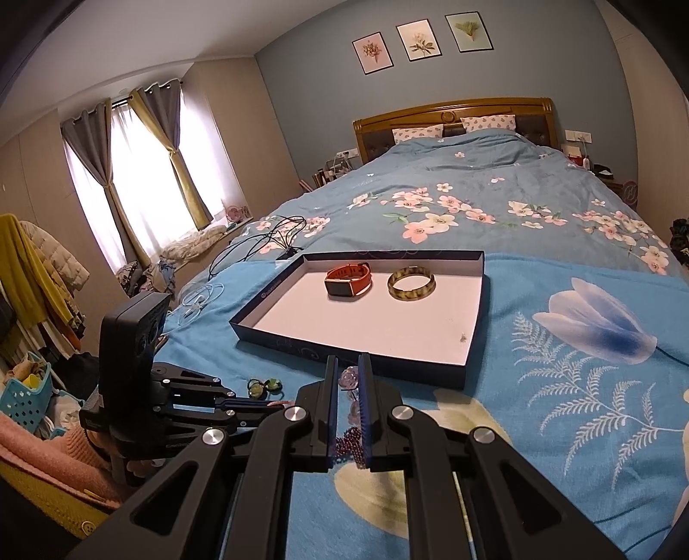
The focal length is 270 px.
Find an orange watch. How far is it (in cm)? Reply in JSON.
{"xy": [348, 281], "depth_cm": 34.3}
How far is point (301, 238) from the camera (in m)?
0.953
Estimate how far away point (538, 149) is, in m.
1.188
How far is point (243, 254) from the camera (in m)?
0.971
